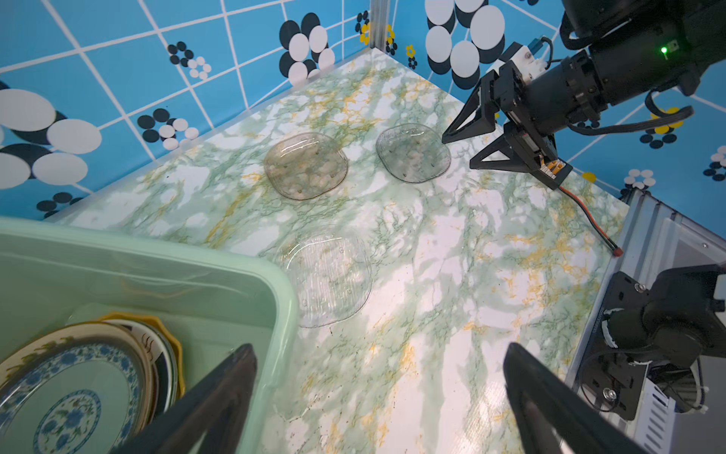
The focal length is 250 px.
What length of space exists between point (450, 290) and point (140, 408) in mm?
390

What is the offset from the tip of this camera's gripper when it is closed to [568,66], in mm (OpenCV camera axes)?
(176, -175, 135)

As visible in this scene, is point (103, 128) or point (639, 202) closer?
point (103, 128)

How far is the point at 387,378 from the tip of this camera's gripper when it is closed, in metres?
0.286

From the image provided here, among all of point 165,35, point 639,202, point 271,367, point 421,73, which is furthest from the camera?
point 421,73

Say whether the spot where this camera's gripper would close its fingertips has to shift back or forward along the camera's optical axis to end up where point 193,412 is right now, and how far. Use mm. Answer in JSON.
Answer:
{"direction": "back", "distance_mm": 30}

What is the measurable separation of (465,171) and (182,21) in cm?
55.8

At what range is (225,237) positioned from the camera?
0.411 metres

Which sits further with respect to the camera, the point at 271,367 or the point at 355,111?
the point at 355,111

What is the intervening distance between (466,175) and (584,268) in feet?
0.823

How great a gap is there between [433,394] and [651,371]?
0.305 m

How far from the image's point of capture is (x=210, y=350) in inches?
12.93

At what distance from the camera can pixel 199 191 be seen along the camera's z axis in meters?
0.450

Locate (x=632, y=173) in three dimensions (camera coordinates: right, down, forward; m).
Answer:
(0.534, -0.077, 0.526)

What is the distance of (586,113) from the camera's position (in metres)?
0.228

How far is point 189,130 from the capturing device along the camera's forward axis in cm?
51.8

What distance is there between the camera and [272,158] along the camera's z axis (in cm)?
47.5

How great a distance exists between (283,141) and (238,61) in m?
0.192

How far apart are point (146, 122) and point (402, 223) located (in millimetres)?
491

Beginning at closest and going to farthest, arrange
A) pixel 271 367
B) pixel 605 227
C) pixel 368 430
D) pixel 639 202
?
pixel 271 367
pixel 368 430
pixel 605 227
pixel 639 202

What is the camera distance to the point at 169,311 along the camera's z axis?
0.335 metres

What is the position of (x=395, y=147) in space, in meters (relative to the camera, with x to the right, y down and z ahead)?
(0.044, -0.131, 0.540)

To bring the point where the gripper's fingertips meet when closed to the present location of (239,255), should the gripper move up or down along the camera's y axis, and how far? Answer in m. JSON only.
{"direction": "up", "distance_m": 0.020}

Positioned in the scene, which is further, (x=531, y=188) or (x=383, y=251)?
(x=531, y=188)

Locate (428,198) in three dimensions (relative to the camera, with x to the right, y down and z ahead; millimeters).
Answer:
(101, -28, 482)

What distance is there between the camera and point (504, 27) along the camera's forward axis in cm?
53.7

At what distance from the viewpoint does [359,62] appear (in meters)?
0.681
